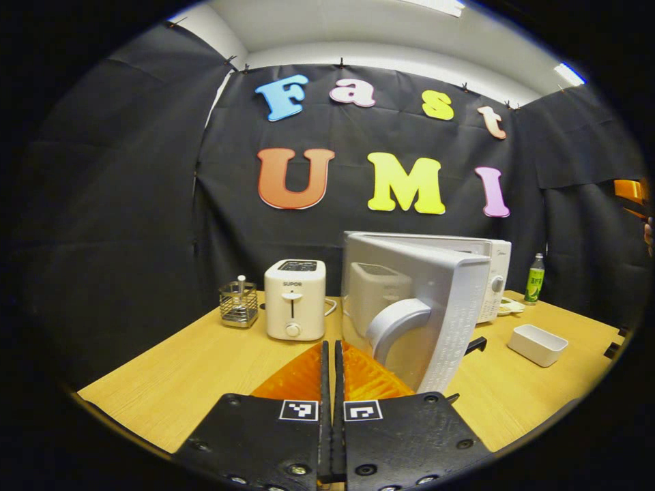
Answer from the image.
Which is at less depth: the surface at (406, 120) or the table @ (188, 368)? The table @ (188, 368)
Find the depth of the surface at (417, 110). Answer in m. 0.854 metres
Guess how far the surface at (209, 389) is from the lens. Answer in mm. 227 millimetres
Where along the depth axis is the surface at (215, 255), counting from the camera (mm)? 836 millimetres
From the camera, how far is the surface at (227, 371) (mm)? 287 millimetres
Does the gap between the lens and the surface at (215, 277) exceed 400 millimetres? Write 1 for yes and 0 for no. 1
